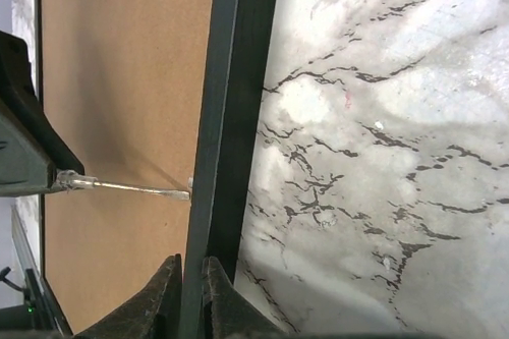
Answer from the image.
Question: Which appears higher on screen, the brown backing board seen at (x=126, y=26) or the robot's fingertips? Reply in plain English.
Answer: In the image, the brown backing board seen at (x=126, y=26) appears higher than the robot's fingertips.

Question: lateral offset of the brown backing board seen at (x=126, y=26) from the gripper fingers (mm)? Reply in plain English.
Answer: The left/right displacement of the brown backing board seen at (x=126, y=26) relative to the tool tip is 36 millimetres left.

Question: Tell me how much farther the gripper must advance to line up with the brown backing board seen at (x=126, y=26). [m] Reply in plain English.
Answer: Moving straight along its axis, the tool tip reaches the level of the brown backing board seen at (x=126, y=26) after 0.122 metres.

